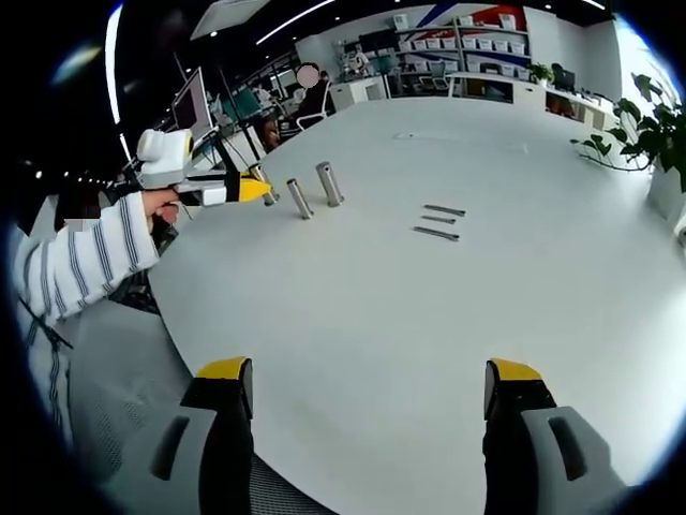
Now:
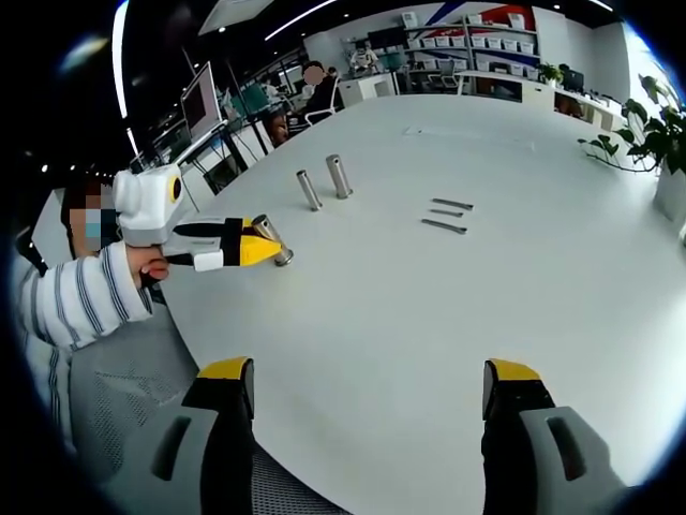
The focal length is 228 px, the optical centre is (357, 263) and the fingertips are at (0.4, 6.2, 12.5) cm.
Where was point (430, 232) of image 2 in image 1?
[423, 239]
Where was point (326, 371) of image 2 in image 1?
[321, 377]
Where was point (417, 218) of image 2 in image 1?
[409, 225]
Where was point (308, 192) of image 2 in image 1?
[298, 200]
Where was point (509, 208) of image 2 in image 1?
[503, 212]
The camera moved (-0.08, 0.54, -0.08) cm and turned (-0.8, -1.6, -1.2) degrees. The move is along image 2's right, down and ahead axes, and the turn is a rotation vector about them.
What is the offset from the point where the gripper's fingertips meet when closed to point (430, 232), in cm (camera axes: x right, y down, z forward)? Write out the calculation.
In image 1: (423, 239)
Lens distortion: small
Corrected for the turn = (423, 239) rotated by (0.8, 1.6, 1.2) degrees = (431, 237)
Shift in y = 237 - 232 = 5 px, too small to triangulate
Estimated depth ~ 23.7 cm
Right of the camera ~ 7.9 cm
Down from the camera ~ -3.3 cm
From the fingertips = (right, down, depth) - fingertips = (7.9, -3.3, 23.7) - (0.4, 6.2, 12.5) = (7.5, -9.5, 11.2) cm
Would the fingertips close on that exact spot? no
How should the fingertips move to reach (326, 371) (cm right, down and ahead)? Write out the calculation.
In image 1: (321, 377)
Lens distortion: small
Corrected for the turn = (321, 377) rotated by (0.8, 1.6, 1.2) degrees = (325, 372)
Shift in x = 325 - 326 = -1 px, too small to triangulate
Estimated depth ~ 16.9 cm
Right of the camera ~ -2.5 cm
Down from the camera ~ 8.8 cm
From the fingertips = (right, down, depth) - fingertips = (-2.5, 8.8, 16.9) - (0.4, 6.2, 12.5) = (-2.9, 2.6, 4.4) cm
Would the fingertips close on that exact spot? no
